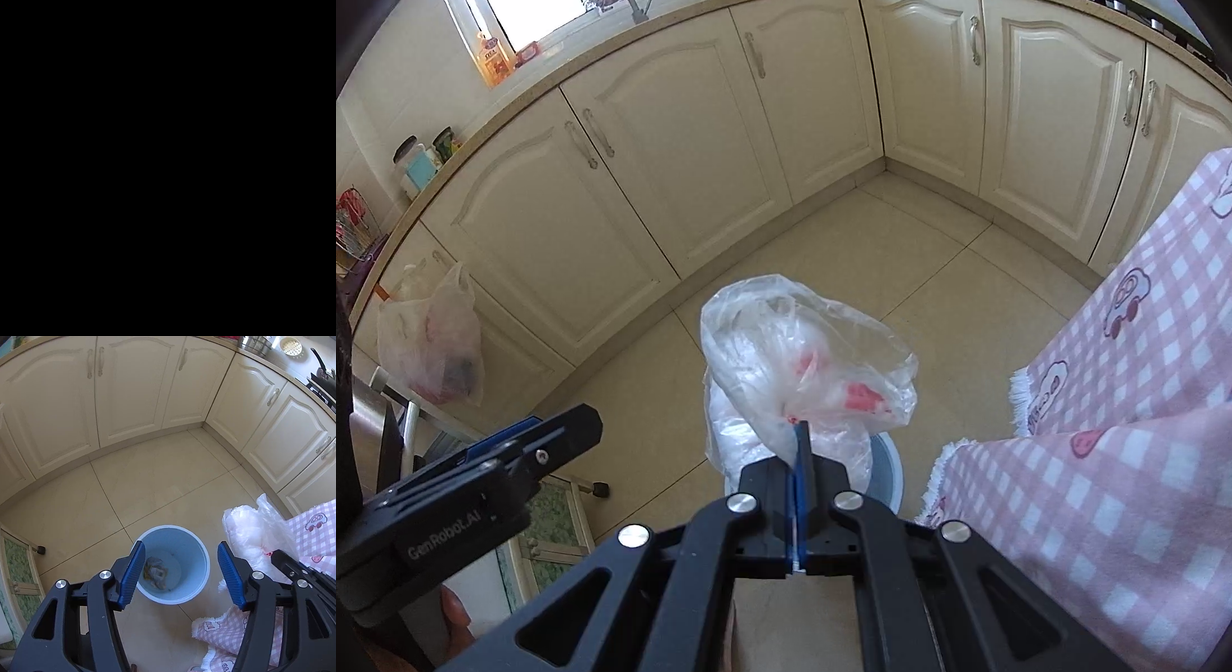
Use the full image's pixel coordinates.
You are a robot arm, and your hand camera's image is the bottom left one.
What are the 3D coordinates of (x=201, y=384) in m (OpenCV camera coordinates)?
(0.191, -0.759, 0.790)

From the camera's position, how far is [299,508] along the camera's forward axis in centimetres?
80.3

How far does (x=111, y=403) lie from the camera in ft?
2.040

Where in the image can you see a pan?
[333,385]

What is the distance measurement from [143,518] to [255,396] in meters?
0.989

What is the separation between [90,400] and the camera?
54.3 cm

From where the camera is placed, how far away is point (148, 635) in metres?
0.508

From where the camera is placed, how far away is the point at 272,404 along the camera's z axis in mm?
657

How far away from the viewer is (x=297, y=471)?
725mm

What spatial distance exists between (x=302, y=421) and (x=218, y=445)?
2.277ft

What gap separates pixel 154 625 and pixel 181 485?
73.9cm

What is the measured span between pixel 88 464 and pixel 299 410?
1.262 metres

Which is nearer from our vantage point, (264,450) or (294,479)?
(294,479)

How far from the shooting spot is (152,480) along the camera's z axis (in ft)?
2.894

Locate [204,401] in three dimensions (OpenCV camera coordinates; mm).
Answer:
(249, -740, 952)

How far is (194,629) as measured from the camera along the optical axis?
1.441ft

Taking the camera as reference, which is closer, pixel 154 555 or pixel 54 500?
pixel 154 555

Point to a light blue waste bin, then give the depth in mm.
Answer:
[202,556], 485 mm

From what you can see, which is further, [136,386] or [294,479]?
[294,479]
